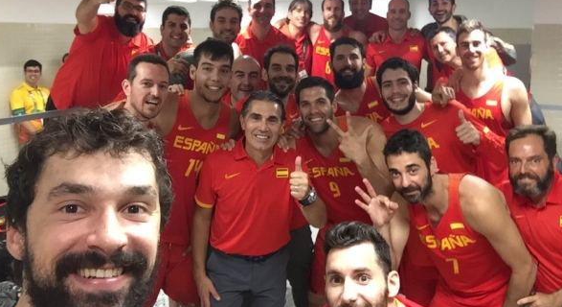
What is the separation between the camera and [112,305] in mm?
1050

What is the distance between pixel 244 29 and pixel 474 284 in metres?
3.12

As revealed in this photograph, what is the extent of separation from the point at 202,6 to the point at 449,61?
6.58 m

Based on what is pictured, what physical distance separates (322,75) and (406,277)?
228 centimetres

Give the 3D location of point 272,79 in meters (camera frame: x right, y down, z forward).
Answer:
(-0.06, -0.52, 3.65)

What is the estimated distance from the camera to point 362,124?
3.09 metres

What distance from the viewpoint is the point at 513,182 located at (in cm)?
257

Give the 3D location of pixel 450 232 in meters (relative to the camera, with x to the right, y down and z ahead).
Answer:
(0.81, 0.38, 2.50)

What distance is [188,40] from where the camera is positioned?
4202 millimetres

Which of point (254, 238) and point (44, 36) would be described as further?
point (44, 36)

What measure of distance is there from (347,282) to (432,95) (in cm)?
157

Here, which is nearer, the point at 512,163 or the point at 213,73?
the point at 512,163

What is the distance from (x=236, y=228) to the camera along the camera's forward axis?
2804mm

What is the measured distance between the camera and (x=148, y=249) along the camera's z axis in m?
1.11

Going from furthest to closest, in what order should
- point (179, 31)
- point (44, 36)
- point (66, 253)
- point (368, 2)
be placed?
point (44, 36) → point (368, 2) → point (179, 31) → point (66, 253)

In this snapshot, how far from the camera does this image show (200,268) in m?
2.91

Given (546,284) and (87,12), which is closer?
(546,284)

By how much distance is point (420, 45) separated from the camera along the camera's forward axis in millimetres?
4716

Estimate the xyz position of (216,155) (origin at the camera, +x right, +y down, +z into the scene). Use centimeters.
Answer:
(-35, 1, 284)

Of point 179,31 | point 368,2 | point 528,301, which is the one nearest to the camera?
point 528,301

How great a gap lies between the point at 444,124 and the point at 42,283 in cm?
252

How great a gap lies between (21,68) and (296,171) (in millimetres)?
5573

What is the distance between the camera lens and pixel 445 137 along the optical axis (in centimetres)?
306
